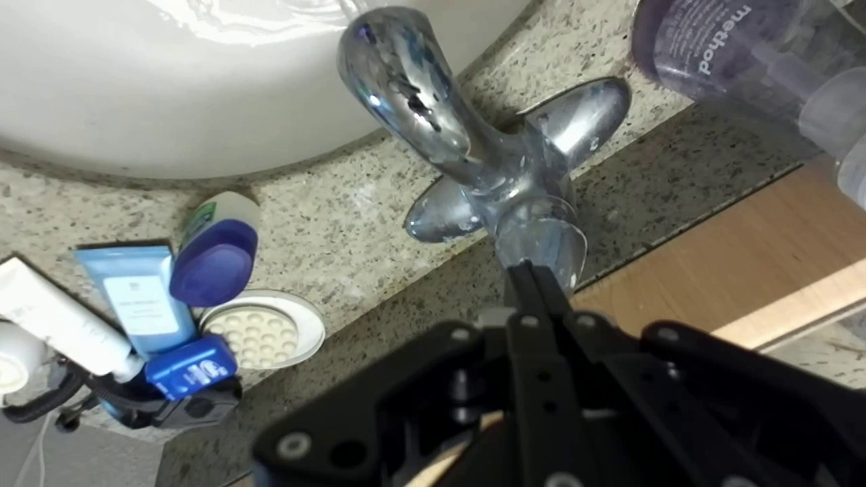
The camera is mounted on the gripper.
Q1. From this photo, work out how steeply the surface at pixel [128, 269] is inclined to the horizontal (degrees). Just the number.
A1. 14

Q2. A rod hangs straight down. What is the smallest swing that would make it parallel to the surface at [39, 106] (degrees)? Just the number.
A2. 56

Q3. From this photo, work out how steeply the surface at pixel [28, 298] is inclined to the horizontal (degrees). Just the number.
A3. 17

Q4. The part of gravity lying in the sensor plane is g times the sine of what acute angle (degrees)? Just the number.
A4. 43

